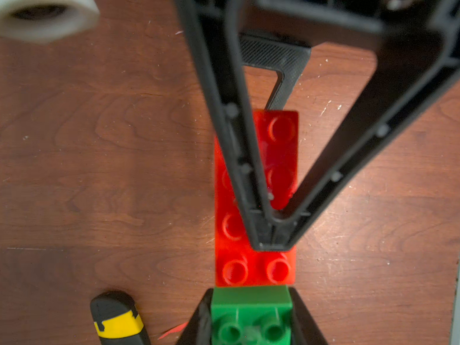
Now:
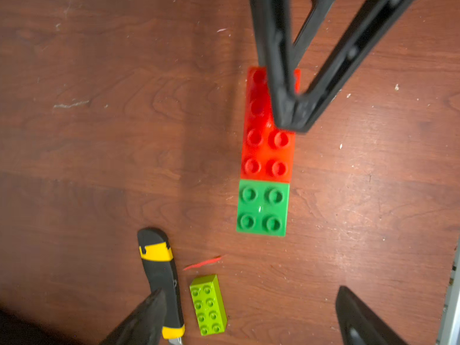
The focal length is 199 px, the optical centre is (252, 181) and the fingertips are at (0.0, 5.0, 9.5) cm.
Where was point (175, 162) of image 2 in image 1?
[135, 204]
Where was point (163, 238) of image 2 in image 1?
[127, 305]
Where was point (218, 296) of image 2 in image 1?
out of view
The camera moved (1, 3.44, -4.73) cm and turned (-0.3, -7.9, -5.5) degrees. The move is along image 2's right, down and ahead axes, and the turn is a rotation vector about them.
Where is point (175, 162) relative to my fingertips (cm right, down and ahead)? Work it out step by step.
Match in image 1: (135, 204)
Lens distortion: small, but non-square pixels can throw off triangulation
Depth ≈ 27.0 cm
Right of the camera ≈ -10.5 cm
Down from the camera ≈ -2.3 cm
From the fingertips = (right, down, depth) − fingertips = (-10.5, -2.3, 27.0) − (0.0, 5.0, 9.5) = (-10.5, -7.3, 17.5) cm
Is that point where the fingertips would close? no
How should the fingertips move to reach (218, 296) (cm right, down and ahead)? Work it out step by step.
Match in image 1: out of view, so can't triangulate
Depth ≈ 26.7 cm
Right of the camera ≈ -4.6 cm
Down from the camera ≈ 14.4 cm
From the fingertips = (right, down, depth) − fingertips = (-4.6, 14.4, 26.7) − (0.0, 5.0, 9.5) = (-4.6, 9.4, 17.2) cm
Is that point where the fingertips would close? no
